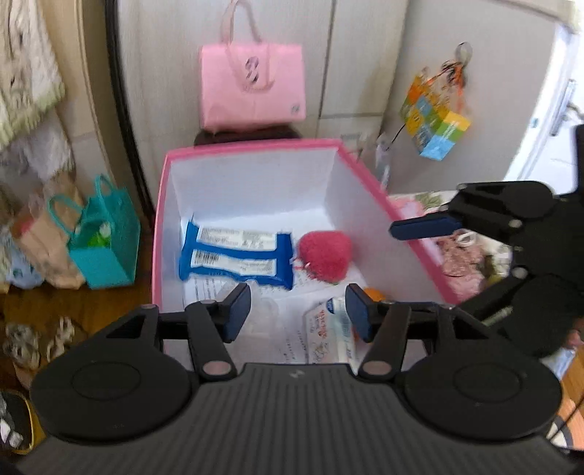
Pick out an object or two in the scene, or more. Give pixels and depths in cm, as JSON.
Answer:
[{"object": "pink box", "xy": [256, 147], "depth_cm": 29.2}]

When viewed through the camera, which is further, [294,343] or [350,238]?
[350,238]

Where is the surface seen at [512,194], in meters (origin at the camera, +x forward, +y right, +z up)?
(0.147, 0.154, 0.022)

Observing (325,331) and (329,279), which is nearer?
(325,331)

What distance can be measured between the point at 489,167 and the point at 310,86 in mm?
689

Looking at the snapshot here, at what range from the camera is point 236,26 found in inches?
26.10

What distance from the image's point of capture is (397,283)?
24.1 centimetres

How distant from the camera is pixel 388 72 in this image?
3.225ft

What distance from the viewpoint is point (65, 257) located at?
0.668 meters

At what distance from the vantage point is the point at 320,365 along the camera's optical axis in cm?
6.2

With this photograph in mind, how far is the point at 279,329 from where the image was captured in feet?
0.821

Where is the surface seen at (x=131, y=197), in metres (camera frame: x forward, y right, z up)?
(1.004, -0.692, 0.122)

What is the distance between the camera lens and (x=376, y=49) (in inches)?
34.80

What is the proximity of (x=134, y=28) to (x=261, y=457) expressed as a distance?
36.12 inches

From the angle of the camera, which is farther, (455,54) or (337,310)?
(455,54)

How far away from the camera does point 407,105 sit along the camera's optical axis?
88.9cm

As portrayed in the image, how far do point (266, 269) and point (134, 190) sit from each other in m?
0.997

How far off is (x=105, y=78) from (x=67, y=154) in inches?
12.84
